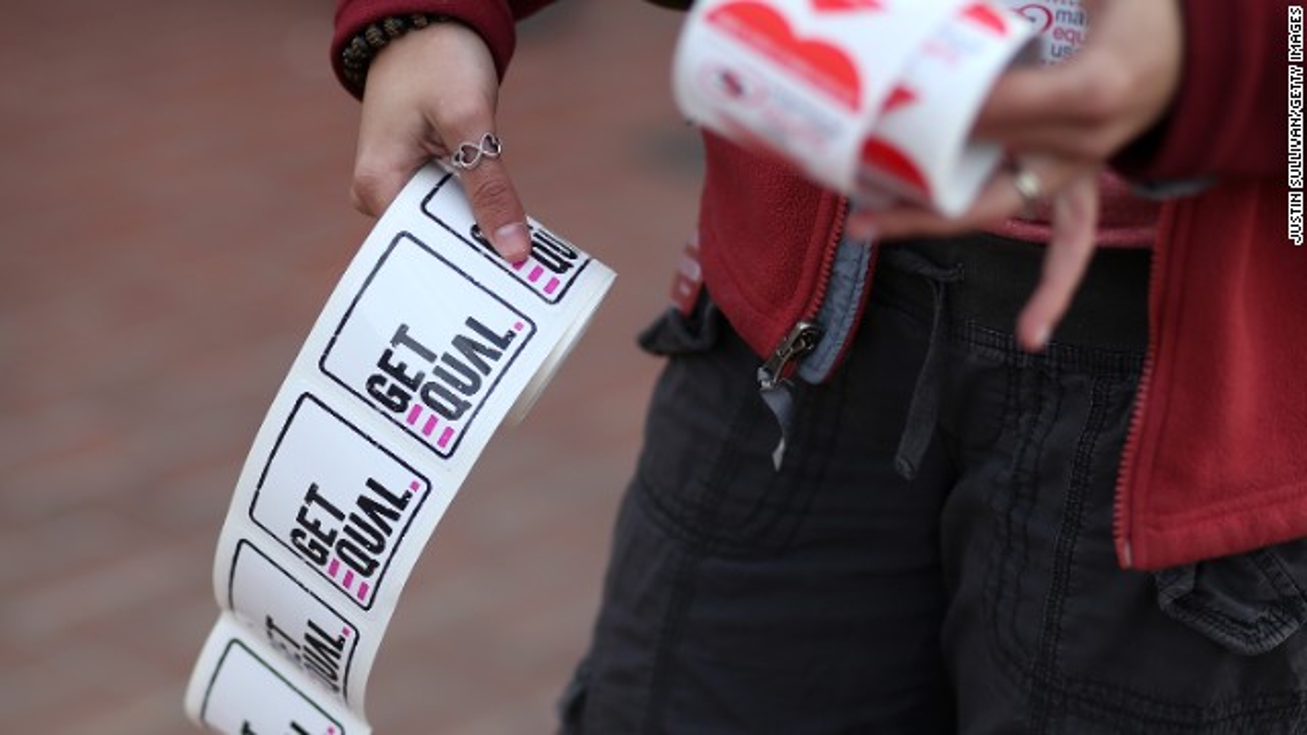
the depth at the beaded bracelet? Round it.
1.6 m from the camera.
